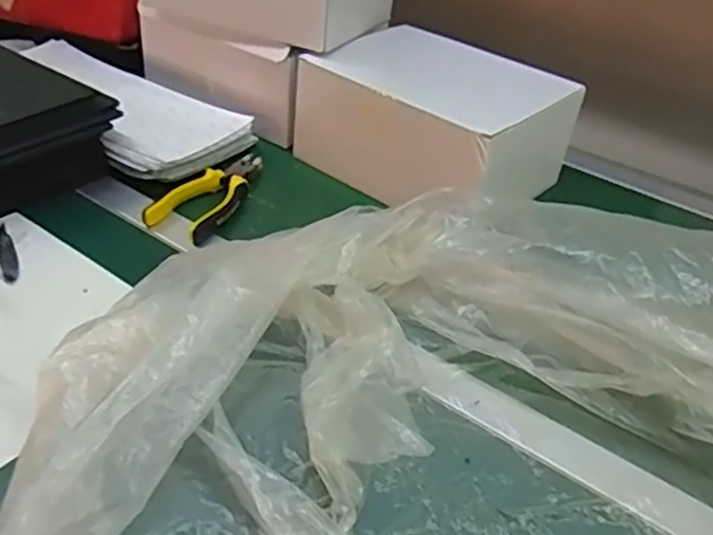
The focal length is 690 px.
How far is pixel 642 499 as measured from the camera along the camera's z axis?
45.5cm

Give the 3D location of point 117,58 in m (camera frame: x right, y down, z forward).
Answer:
(-0.308, -0.269, 0.878)

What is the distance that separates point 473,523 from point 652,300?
19.3 cm

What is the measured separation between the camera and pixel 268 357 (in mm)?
517

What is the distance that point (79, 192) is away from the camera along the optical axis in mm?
666

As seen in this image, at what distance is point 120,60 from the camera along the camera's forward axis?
0.876 metres

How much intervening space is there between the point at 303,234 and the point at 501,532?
26.7 cm

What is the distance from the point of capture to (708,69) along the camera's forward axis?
1.563 m

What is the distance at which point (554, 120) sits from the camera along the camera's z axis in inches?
28.19

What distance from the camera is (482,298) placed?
553 mm

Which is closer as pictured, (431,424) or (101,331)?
(101,331)

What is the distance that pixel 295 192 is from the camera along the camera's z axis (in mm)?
739

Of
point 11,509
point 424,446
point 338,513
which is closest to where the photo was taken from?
point 11,509

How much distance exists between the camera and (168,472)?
43.0 cm

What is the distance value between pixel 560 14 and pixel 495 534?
1.663m

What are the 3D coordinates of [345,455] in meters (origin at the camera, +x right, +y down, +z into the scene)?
(-0.007, 0.119, 0.438)

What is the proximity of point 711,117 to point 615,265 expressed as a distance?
1347mm

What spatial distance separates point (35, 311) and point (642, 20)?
1543 millimetres

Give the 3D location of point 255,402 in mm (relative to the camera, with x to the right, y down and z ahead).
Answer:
(-71, 94, 480)

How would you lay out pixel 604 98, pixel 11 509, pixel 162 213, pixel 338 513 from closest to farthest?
pixel 11 509 < pixel 338 513 < pixel 162 213 < pixel 604 98

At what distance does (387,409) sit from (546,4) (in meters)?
1.635

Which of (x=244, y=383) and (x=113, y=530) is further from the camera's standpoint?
(x=244, y=383)

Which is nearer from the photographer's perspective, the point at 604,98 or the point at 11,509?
the point at 11,509
